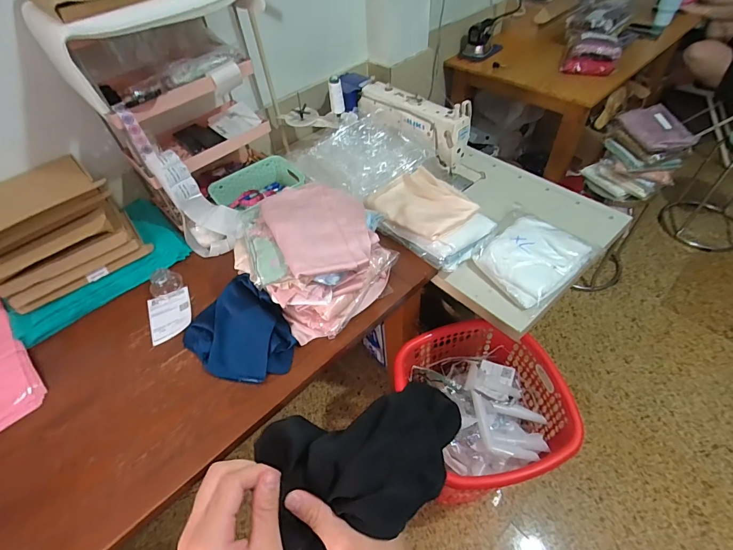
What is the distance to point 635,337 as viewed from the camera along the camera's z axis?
1.69m

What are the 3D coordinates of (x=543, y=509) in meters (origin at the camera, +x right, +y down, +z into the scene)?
(0.613, 0.811, 1.296)

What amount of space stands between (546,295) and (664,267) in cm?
149.2

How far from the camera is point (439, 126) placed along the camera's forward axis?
1.13 meters

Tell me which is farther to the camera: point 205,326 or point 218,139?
point 218,139

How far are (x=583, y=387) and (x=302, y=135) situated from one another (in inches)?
61.82

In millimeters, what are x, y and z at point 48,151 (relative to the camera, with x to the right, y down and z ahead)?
(-860, -332, 1013)

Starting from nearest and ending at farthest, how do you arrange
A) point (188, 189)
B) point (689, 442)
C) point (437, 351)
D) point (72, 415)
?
point (72, 415) < point (188, 189) < point (437, 351) < point (689, 442)

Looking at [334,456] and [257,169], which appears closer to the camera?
[334,456]

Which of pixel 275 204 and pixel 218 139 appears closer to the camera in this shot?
pixel 275 204

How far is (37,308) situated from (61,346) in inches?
5.26

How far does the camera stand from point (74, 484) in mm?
703

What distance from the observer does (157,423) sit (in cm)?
76.6

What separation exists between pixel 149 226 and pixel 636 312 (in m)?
2.06

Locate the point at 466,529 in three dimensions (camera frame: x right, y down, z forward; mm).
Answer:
(335, 853, 1255)

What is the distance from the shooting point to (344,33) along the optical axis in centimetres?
154.1

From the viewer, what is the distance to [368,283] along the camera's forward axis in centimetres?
90.5

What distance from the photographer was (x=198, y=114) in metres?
1.19

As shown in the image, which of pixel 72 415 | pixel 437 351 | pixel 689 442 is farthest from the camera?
pixel 689 442

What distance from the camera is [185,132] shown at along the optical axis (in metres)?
1.19

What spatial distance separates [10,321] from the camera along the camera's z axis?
938 millimetres

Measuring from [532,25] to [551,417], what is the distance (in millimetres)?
1954

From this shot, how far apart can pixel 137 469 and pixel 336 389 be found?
3.151 feet
